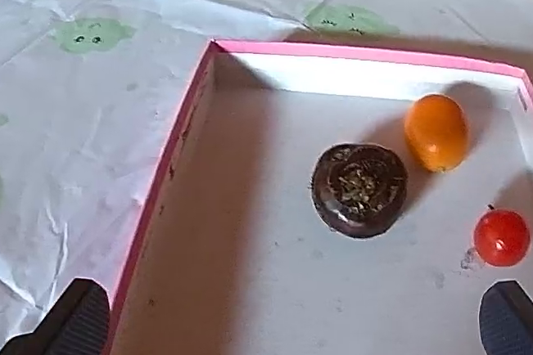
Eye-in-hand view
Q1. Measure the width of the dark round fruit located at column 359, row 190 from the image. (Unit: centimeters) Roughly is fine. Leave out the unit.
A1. 4

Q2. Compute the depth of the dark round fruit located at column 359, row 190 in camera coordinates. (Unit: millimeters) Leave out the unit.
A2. 210

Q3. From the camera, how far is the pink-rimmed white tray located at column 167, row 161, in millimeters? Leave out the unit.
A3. 217

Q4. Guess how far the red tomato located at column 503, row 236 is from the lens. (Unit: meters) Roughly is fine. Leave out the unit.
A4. 0.20

